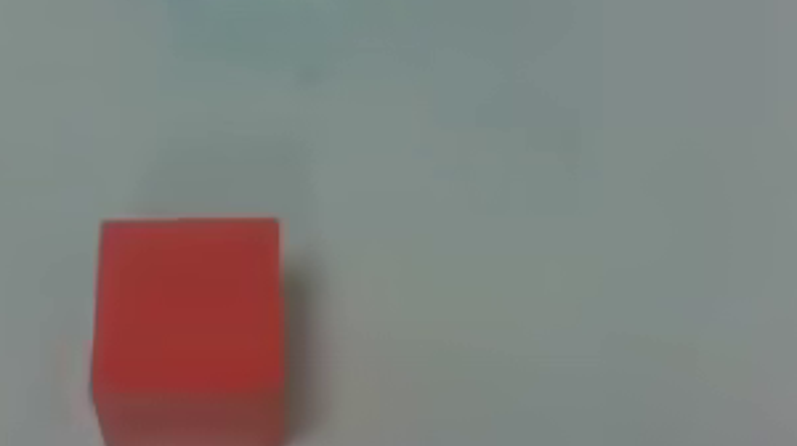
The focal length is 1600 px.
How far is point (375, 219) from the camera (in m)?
0.37
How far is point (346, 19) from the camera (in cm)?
39.8
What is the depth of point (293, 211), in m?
0.37
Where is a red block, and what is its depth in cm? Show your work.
Position in the image: (189, 338)
Opposite edges: (94, 334), (285, 334)
Size in the image = 285 - 94 = 191 px
Physical size ≈ 3.8 cm
Distance from the camera = focal length × physical size / size in the image = 1600 × 3.8 / 191 = 31.8 cm
